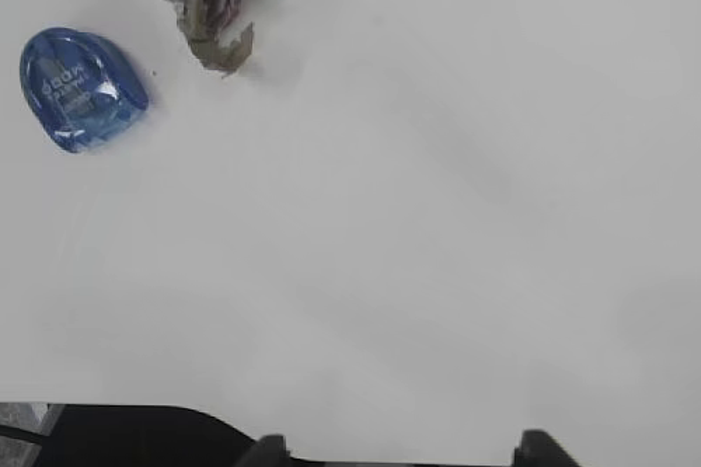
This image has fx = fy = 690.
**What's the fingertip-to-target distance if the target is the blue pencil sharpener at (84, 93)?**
I'd put it at 19.8 cm.

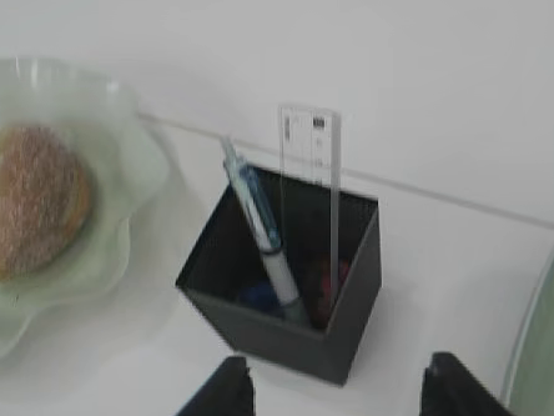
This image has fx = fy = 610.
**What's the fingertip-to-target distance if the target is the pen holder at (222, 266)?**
I'd put it at 19.7 cm.

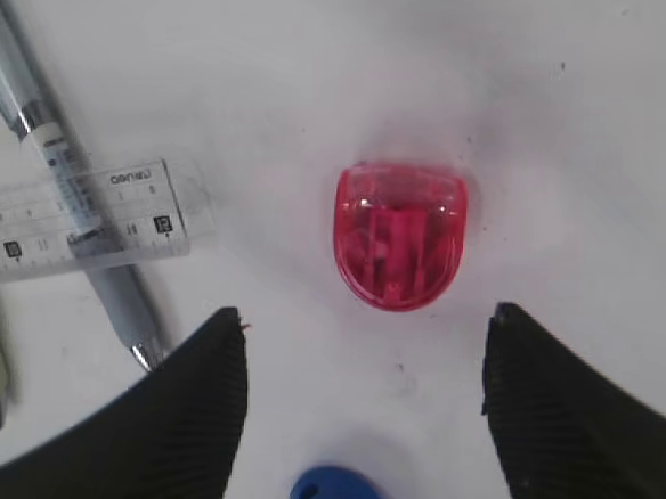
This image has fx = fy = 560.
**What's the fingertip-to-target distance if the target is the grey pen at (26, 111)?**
I'd put it at 11.9 cm.

